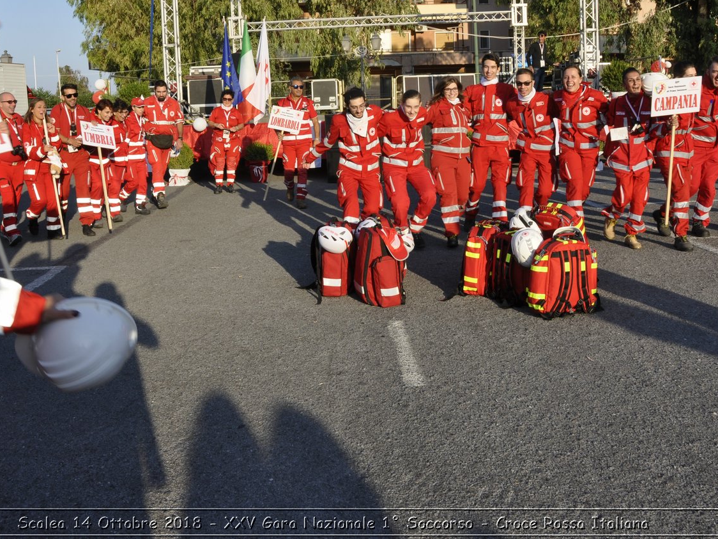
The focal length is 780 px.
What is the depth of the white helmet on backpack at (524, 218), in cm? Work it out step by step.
Endpoints: (509, 226), (538, 227)
Real size ≈ 27.2 cm
Size in pixels = √((538 - 509)² + (227 - 226)²) = 29 px
Distance from the camera = focal length × real size / size in pixels = 780 × 27.2 / 29 = 731.6 cm
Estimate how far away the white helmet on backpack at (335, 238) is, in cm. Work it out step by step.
Endpoints: (317, 237), (352, 237)
Real size ≈ 32.7 cm
Size in pixels = 352 - 317 = 35 px
Distance from the camera = focal length × real size / size in pixels = 780 × 32.7 / 35 = 728.7 cm
